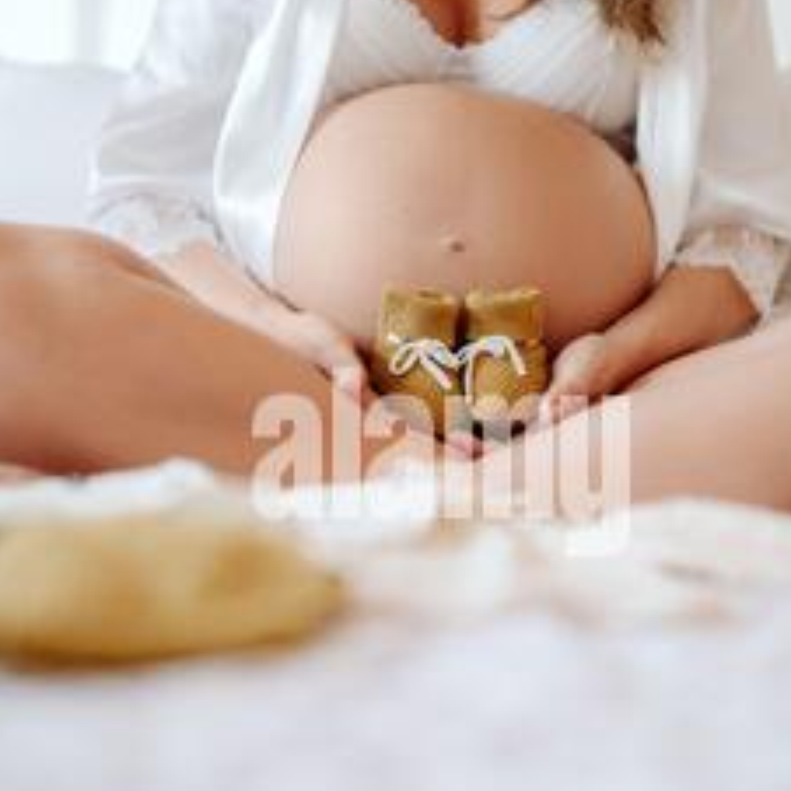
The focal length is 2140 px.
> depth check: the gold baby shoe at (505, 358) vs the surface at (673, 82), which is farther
the surface at (673, 82)
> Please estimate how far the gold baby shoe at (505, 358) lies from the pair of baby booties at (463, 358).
about 0.03 metres
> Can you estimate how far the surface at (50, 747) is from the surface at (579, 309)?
about 0.69 metres
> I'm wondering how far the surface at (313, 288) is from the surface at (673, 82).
about 0.32 metres
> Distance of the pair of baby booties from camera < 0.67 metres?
no
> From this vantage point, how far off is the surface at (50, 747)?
about 0.83 metres
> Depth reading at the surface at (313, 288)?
about 1.44 metres
